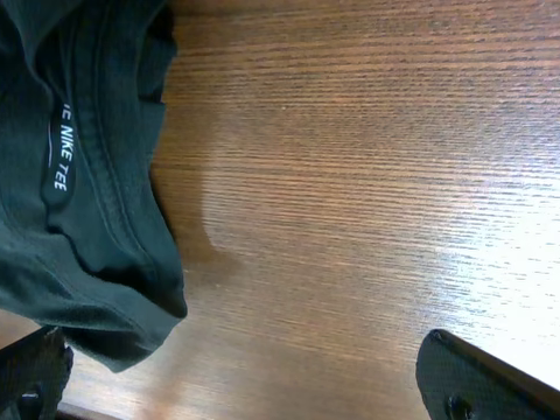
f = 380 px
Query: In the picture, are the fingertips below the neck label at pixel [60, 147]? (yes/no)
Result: Yes.
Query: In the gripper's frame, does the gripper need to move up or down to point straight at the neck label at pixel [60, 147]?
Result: up
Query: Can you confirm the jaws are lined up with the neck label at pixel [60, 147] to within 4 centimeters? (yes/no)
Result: No.
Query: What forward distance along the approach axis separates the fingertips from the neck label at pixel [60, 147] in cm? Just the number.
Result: 7.6
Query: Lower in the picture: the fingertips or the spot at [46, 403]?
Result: The spot at [46, 403].
